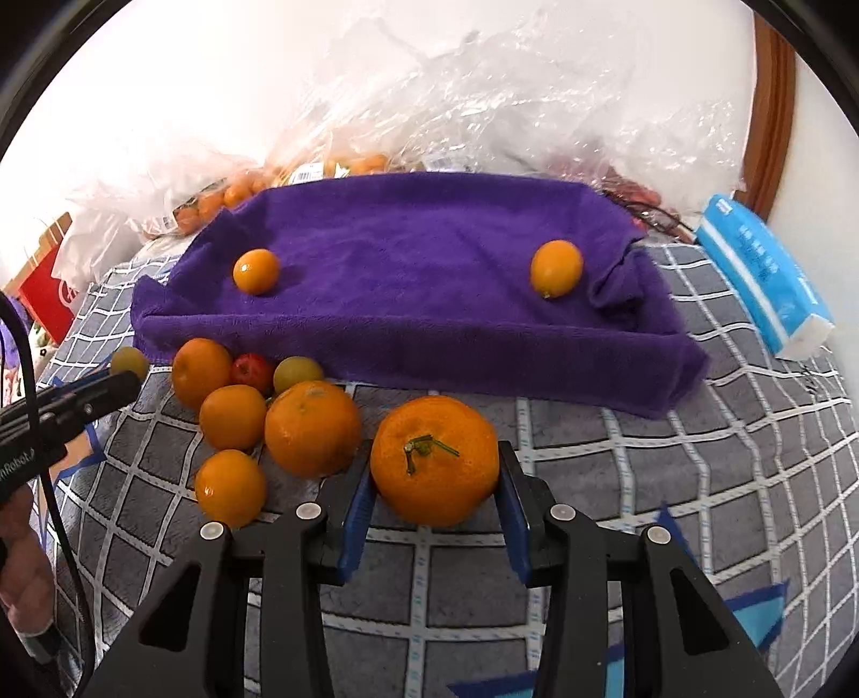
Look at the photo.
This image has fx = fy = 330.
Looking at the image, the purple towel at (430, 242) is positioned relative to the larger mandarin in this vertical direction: up.
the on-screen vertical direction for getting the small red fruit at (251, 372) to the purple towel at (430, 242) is up
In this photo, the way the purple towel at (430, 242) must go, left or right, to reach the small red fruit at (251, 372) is left.
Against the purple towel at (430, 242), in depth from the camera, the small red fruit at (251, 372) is closer.
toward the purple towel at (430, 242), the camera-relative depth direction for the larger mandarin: farther
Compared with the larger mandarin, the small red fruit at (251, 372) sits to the left in the photo.
